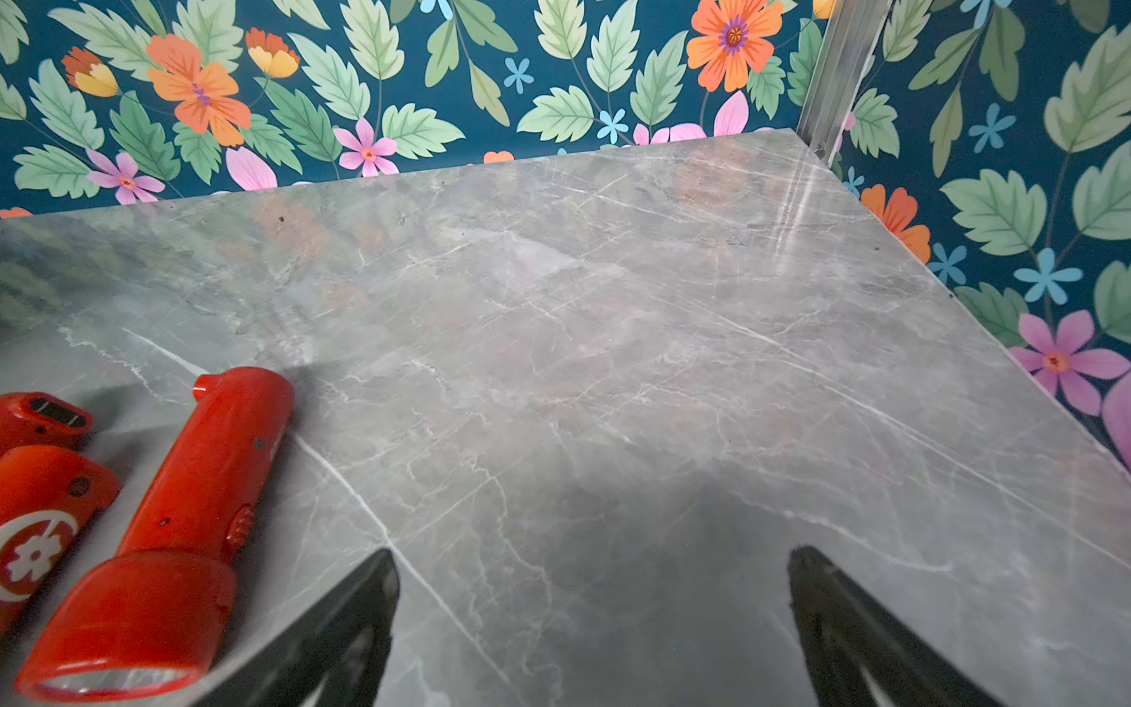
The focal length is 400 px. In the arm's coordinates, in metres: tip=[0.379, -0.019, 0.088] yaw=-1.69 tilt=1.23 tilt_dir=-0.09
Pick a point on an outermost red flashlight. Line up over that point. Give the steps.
Outermost red flashlight: pixel (131, 637)
Going straight down, the gripper lands at: (600, 638)
Offset right in the image ≈ -0.149 m
Offset up in the image ≈ -0.005 m
Image right, in the arm's axes = (cos(yaw), sin(yaw)) = (cos(-1.69), sin(-1.69)) = (-0.119, -0.993)
Image up, in the arm's axes = (-sin(yaw), cos(yaw)) = (0.993, -0.119)
Move = offset right × image right + offset up × image up = -0.149 × (-0.119, -0.993) + (-0.005) × (0.993, -0.119) = (0.013, 0.149) m
New position = tip + move = (0.379, -0.019) + (0.013, 0.149) = (0.392, 0.130) m
Length of the move = √(0.013² + 0.149²) = 0.150 m
Lined up already (within 0.02 m)? 0.150 ≥ 0.02, so no
